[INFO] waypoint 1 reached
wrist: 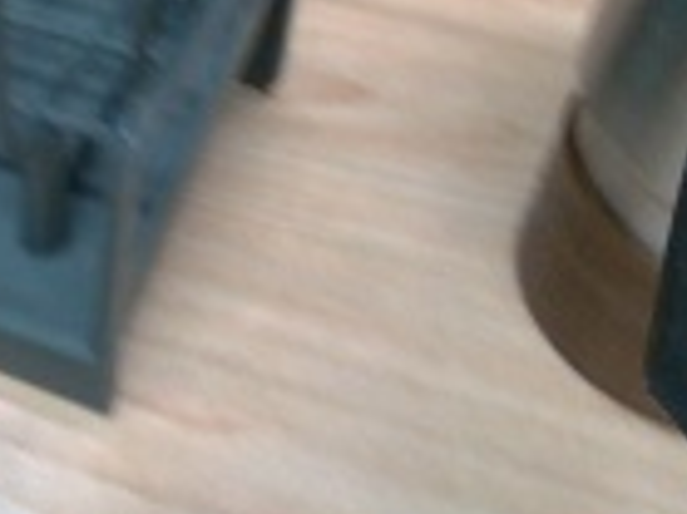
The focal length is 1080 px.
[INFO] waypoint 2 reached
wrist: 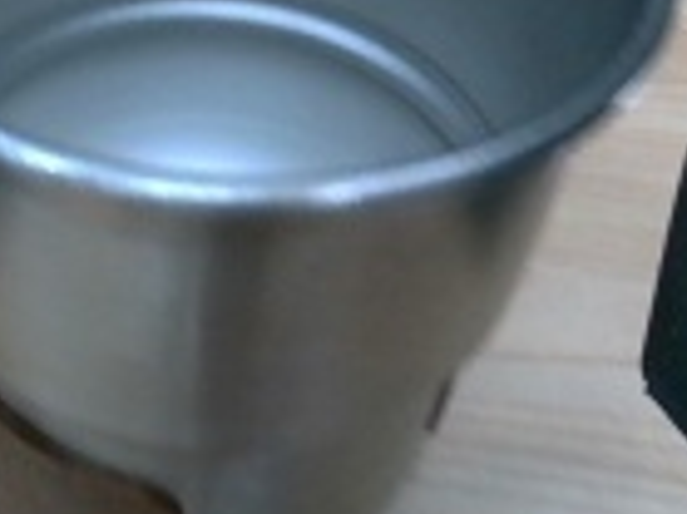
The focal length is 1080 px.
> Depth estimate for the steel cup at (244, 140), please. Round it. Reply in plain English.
From the viewpoint of this photo, the steel cup at (244, 140) is 14 centimetres away.
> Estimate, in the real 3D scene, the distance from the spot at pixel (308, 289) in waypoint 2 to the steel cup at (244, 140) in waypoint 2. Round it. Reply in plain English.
The segment joining the spot at pixel (308, 289) in waypoint 2 and the steel cup at (244, 140) in waypoint 2 has a length of 6 centimetres.
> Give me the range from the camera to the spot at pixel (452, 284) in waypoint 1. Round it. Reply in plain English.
Relative to the camera, the spot at pixel (452, 284) in waypoint 1 sits at a depth of 21 centimetres.
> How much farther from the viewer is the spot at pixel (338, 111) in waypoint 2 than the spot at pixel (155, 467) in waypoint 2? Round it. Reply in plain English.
The spot at pixel (338, 111) in waypoint 2 sits deeper in the scene than the spot at pixel (155, 467) in waypoint 2, by 3 centimetres.
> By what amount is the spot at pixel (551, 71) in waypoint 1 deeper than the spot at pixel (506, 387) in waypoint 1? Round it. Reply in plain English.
From the viewpoint, the spot at pixel (551, 71) in waypoint 1 is farther than the spot at pixel (506, 387) in waypoint 1 by approximately 6 centimetres.
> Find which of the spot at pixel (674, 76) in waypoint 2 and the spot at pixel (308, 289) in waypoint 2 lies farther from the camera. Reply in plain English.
Of the spot at pixel (674, 76) in waypoint 2 and the spot at pixel (308, 289) in waypoint 2, the camera is farther from the spot at pixel (674, 76) in waypoint 2.
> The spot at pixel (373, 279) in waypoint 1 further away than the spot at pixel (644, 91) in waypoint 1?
yes
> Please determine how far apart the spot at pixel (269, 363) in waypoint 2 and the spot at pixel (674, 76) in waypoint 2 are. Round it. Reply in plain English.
The Euclidean distance from the spot at pixel (269, 363) in waypoint 2 to the spot at pixel (674, 76) in waypoint 2 measures 15 centimetres.
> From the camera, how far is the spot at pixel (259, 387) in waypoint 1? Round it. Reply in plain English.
The range from the camera to the spot at pixel (259, 387) in waypoint 1 is 19 centimetres.
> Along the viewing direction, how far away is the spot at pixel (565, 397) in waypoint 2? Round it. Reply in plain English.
By my estimate, the spot at pixel (565, 397) in waypoint 2 is 17 centimetres from the camera.
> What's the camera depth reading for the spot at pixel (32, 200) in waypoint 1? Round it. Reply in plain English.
The distance between the lens and the spot at pixel (32, 200) in waypoint 1 is 17 centimetres.
